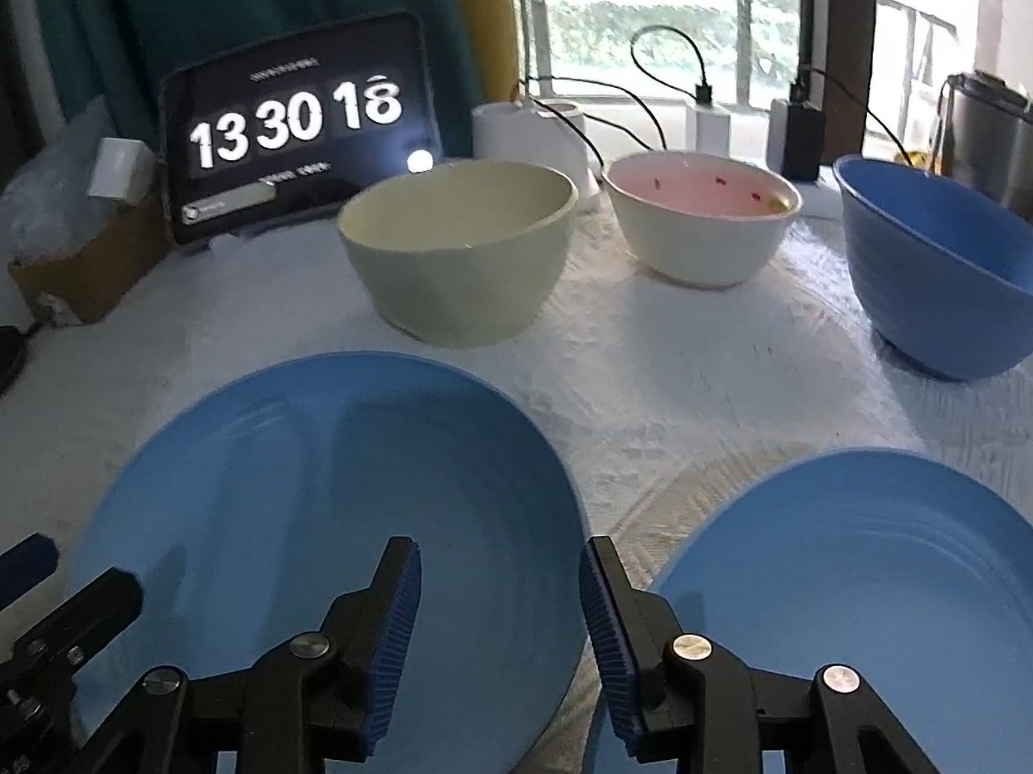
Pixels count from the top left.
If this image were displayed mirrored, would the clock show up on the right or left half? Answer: right
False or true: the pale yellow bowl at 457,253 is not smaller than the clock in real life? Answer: false
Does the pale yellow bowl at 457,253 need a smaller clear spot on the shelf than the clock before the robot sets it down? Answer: yes
